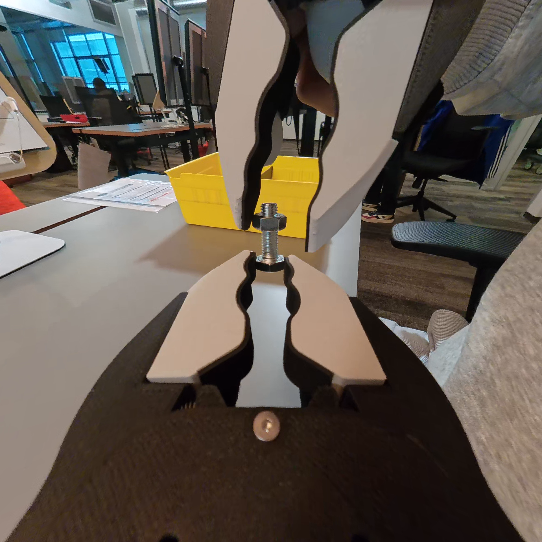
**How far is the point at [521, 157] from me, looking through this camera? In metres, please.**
The camera is 4.064 m from the point at [521, 157].

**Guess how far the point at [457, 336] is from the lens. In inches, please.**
It's 9.6 in away.

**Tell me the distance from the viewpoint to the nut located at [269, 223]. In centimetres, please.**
Depth: 12.1 cm.

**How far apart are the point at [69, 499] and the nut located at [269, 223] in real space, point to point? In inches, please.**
About 4.3 in, straight-line.

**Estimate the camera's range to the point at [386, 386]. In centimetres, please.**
It's about 6.1 cm away.

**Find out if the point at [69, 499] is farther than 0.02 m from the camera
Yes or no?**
Yes.

